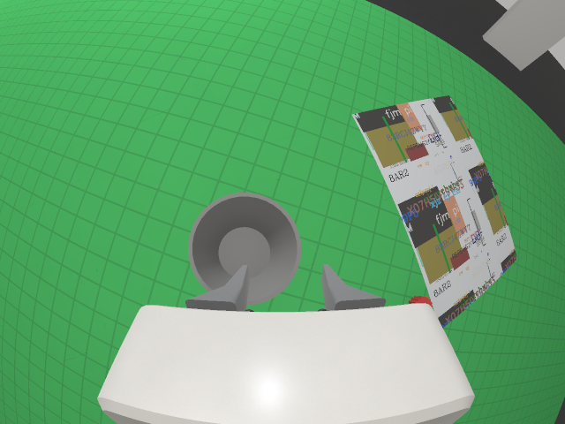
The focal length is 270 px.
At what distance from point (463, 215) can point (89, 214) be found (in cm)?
46.9

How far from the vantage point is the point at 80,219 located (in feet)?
0.782

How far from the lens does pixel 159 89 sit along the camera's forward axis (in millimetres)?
282

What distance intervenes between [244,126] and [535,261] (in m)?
0.541

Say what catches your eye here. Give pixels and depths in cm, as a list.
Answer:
- cup [245,242]: 25.8 cm

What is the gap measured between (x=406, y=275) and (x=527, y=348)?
1.145ft

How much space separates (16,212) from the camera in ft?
0.729

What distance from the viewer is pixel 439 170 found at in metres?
0.317

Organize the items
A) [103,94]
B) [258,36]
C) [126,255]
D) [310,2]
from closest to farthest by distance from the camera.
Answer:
[126,255] → [103,94] → [258,36] → [310,2]

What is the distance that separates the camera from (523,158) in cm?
36.7

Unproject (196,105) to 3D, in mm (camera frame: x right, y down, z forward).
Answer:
(-101, -125, 284)

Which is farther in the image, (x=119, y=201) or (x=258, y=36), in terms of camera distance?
(x=258, y=36)

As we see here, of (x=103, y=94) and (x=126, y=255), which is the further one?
(x=103, y=94)

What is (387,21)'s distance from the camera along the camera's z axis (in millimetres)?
374

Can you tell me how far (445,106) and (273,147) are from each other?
29.4 cm

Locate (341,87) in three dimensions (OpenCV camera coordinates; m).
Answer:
(0.077, -0.163, 0.319)

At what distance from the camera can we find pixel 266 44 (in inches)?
12.50

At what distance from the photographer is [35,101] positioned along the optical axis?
0.828 feet
